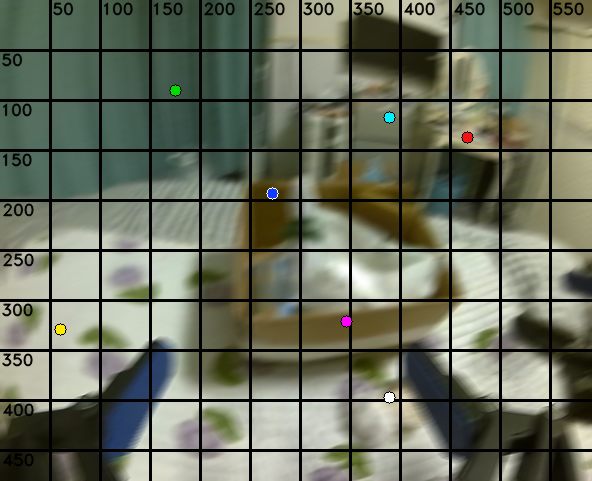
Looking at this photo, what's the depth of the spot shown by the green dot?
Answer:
1651mm
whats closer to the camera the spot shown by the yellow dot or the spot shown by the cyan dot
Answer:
the spot shown by the yellow dot
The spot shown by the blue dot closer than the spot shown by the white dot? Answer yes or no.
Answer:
no
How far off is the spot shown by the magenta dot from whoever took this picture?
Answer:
197mm
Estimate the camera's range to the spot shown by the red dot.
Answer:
1550mm
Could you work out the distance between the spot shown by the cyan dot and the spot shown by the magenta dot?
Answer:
1685mm
